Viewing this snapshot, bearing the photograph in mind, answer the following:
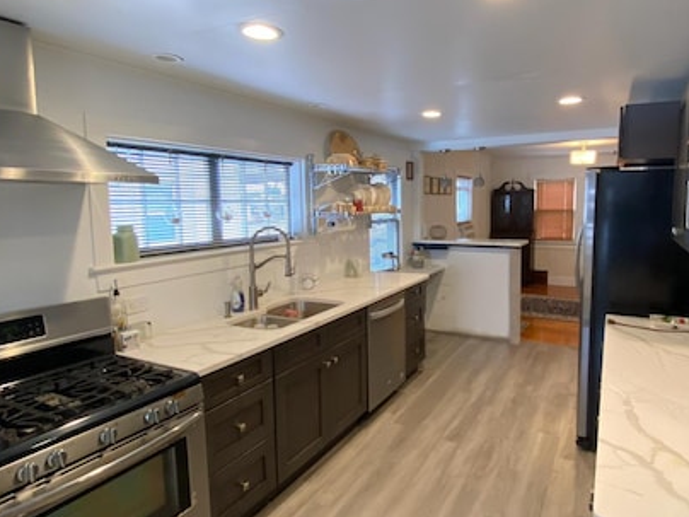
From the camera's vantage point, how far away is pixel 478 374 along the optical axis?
3.83m

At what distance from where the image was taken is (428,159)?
531 centimetres

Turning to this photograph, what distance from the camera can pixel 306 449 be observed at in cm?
256

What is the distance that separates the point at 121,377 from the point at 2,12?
1361 millimetres

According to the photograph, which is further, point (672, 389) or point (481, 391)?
point (481, 391)

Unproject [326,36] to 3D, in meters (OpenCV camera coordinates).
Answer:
(-0.06, -0.89, 1.79)

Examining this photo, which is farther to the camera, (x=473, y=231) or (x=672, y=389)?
(x=473, y=231)

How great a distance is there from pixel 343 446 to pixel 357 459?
0.62 feet

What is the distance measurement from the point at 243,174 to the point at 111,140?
0.89 m

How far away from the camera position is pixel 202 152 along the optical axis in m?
2.80

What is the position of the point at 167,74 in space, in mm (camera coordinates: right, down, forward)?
(-873, -950, 2439)

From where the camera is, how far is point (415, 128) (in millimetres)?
3942

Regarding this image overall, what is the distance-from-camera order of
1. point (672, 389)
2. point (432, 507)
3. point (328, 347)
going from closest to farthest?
point (672, 389), point (432, 507), point (328, 347)

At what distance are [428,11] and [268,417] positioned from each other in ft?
6.34

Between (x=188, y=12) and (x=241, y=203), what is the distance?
1.56 metres

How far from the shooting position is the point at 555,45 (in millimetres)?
1738

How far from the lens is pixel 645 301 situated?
91.0 inches

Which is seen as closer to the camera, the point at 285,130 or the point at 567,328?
the point at 285,130

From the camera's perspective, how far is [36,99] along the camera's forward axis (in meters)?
2.00

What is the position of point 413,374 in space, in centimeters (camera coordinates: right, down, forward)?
(64, 102, 388)

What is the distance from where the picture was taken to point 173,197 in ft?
8.87

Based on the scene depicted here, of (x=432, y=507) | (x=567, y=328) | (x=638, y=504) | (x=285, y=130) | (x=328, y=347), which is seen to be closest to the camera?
(x=638, y=504)

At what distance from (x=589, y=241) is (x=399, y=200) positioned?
2489 millimetres
